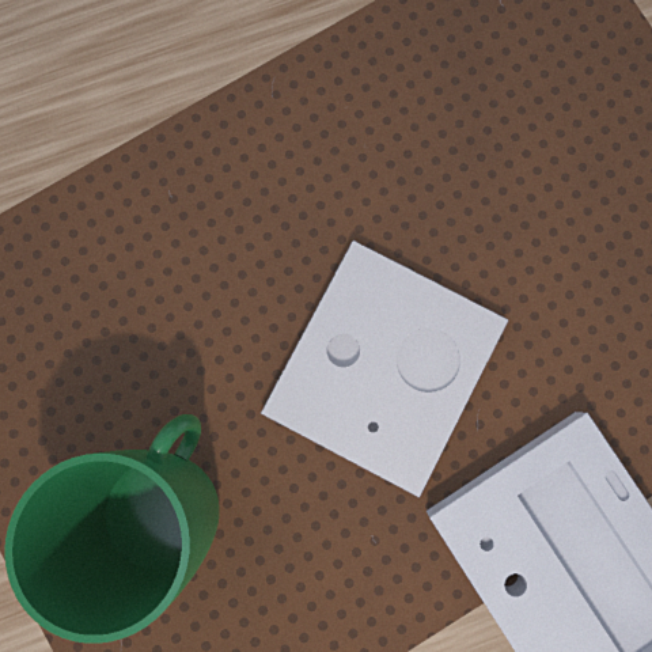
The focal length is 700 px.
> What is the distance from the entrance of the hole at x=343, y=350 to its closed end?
~0.9 cm
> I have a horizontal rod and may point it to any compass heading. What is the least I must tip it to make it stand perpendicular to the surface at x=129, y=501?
~90°
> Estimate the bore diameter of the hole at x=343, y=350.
~2.3 cm
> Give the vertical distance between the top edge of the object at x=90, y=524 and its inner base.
~11.1 cm
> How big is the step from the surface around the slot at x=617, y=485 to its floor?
~0.4 cm
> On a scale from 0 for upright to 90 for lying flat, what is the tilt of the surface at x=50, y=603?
~1°
